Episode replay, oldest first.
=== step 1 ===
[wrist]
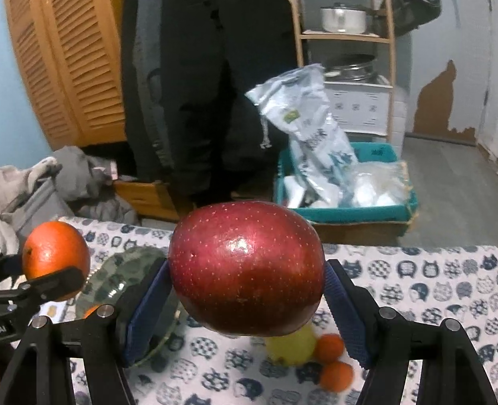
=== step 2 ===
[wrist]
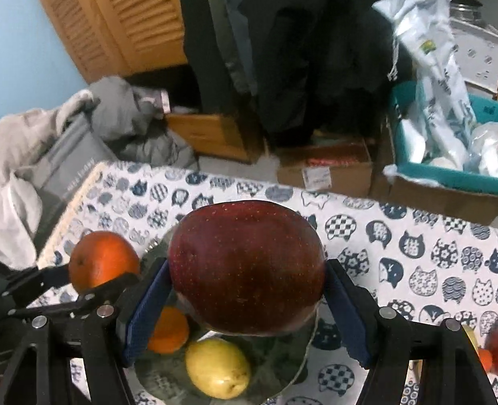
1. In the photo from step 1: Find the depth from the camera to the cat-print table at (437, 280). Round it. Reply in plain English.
It's roughly 33 centimetres from the lens.
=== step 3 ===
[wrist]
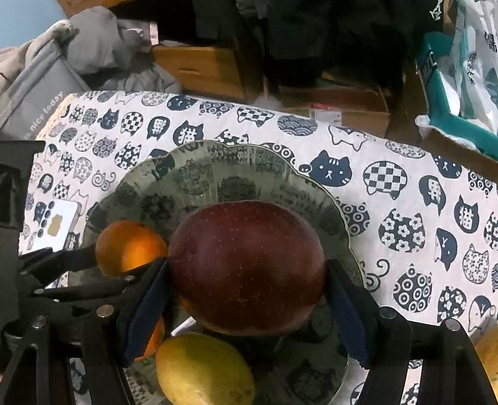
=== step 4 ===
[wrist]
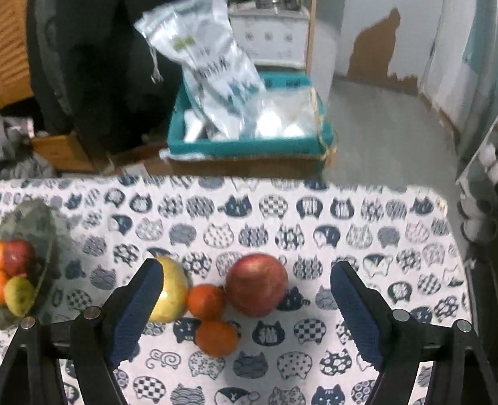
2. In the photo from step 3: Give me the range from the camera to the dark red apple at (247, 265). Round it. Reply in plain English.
Around 8 centimetres.
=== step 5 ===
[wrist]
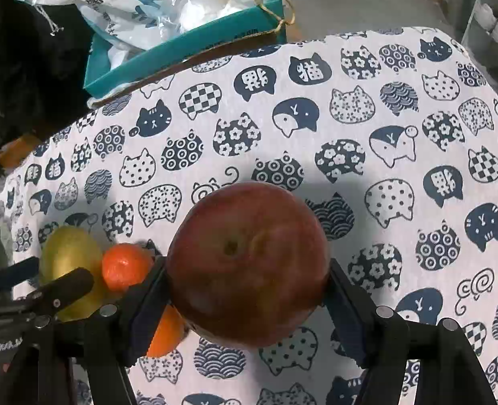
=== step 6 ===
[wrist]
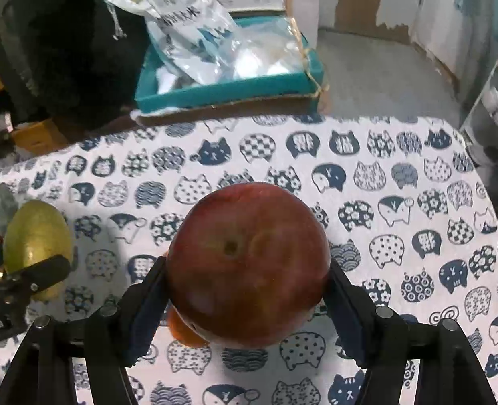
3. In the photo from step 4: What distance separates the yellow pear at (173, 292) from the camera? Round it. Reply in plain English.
Estimated at 25 centimetres.
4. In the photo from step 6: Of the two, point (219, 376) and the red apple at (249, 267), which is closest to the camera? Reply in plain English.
The closer one is the red apple at (249, 267).
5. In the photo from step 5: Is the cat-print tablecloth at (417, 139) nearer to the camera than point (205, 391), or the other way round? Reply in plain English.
Point (205, 391), by the look of it.
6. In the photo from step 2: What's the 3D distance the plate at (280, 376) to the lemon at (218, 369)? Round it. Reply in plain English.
That's roughly 7 centimetres.
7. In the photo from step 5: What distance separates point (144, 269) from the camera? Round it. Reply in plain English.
About 16 centimetres from the camera.
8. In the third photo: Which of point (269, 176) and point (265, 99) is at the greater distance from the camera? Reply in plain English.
That's point (265, 99).
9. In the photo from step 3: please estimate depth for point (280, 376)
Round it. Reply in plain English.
That's 15 centimetres.
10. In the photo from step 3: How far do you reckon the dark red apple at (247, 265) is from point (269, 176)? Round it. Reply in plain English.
It comes to 15 centimetres.
